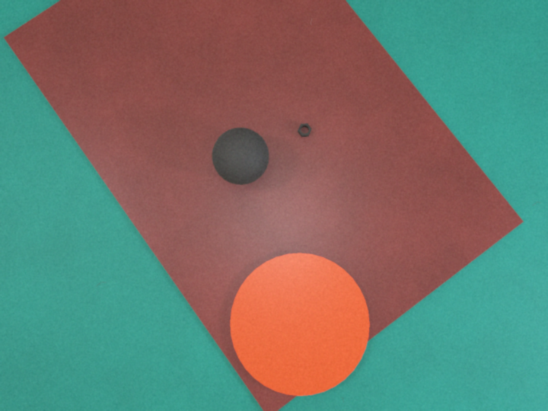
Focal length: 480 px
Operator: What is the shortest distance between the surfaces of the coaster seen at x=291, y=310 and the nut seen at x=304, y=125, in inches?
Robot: 4
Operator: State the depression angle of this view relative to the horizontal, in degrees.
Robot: 82
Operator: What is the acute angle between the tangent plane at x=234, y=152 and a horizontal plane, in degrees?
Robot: 10
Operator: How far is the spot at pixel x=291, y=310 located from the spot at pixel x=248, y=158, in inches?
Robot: 5
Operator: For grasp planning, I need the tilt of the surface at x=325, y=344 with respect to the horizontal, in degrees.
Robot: 0
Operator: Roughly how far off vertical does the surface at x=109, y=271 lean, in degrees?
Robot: 90
